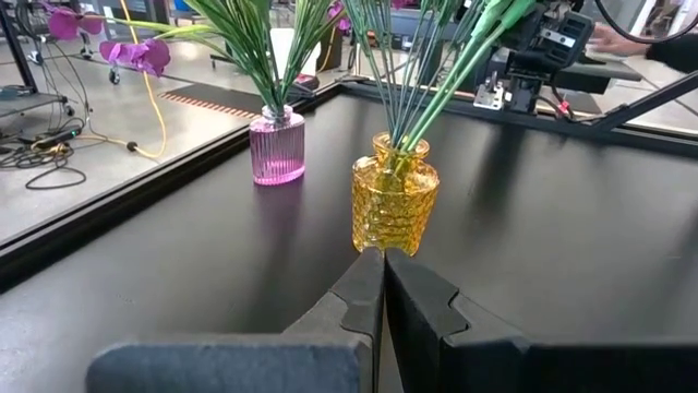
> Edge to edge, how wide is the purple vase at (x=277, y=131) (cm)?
6.0 centimetres, roughly.
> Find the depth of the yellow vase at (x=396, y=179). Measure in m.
It's 0.279 metres away.
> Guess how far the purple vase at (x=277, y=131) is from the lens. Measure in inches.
15.1 inches, roughly.
